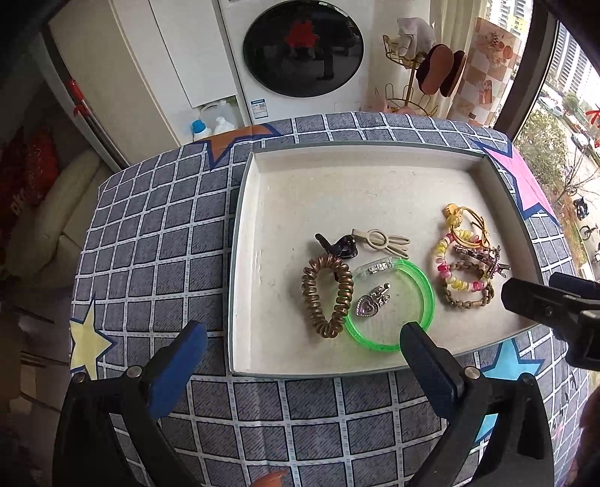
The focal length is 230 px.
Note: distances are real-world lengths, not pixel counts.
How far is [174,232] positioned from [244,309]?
0.130 metres

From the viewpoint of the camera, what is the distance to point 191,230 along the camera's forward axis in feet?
0.744

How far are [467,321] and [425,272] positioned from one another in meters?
0.061

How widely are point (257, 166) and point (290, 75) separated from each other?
855 millimetres

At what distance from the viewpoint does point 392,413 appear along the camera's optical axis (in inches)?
5.55

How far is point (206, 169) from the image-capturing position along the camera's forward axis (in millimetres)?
264

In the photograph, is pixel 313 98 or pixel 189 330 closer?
pixel 189 330

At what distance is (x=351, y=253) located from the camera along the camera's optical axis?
7.21 inches

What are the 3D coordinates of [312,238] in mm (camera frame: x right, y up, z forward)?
(9, 16, 207)

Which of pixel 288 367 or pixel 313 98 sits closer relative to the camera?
pixel 288 367

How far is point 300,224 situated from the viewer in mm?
214

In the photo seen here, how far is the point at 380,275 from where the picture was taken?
18.5cm

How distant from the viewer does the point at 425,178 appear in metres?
0.226

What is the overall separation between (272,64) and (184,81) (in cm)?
40.3

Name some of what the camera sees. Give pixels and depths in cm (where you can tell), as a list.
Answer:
- tray [240, 262]: 18.3 cm
- green bangle [390, 304]
- heart charm [369, 305]: 17.3 cm

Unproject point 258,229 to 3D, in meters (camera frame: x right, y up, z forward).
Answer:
(-0.042, 0.025, 0.217)

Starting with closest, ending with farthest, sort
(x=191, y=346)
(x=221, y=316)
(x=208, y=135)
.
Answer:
1. (x=191, y=346)
2. (x=221, y=316)
3. (x=208, y=135)

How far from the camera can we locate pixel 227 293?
19.4 cm
